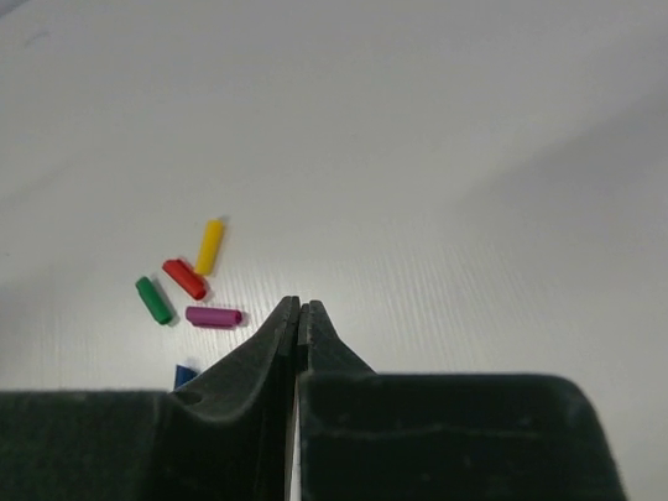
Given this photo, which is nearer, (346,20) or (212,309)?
(212,309)

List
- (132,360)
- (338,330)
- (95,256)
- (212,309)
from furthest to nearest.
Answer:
(95,256), (132,360), (212,309), (338,330)

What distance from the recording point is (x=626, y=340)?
0.258 m

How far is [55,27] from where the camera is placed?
51.4cm

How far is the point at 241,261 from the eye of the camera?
353mm

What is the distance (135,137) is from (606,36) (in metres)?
0.369

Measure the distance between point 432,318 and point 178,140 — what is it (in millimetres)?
258

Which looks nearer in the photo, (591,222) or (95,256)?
(591,222)

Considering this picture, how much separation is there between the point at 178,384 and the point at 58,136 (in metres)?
0.291

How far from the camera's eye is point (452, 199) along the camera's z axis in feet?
1.020

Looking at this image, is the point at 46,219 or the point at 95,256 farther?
the point at 46,219

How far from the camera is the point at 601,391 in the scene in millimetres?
256

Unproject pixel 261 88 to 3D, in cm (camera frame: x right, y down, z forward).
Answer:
(-5.9, -13.0, 38.9)

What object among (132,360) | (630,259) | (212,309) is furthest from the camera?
(132,360)

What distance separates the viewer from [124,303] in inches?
14.99

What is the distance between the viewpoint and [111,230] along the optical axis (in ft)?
1.332

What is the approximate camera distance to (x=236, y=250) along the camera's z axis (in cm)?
35.7

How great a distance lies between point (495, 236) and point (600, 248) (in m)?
0.056

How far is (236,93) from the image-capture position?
0.397 meters

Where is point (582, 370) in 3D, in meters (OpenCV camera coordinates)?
(0.132, 0.064, 0.262)

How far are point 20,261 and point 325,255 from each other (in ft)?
0.992

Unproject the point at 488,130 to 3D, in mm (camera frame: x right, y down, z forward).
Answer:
(99, -77, 315)

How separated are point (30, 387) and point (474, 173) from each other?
385 millimetres
